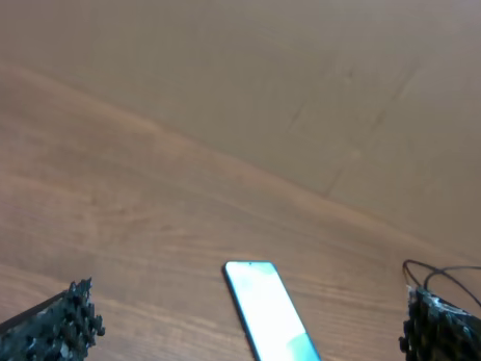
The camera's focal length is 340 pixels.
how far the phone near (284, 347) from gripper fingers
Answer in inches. 11.4 inches
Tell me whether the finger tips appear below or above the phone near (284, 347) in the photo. above
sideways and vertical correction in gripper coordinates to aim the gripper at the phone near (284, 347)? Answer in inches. right by 1.3 inches; down by 9.1 inches
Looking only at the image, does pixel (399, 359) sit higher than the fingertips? no
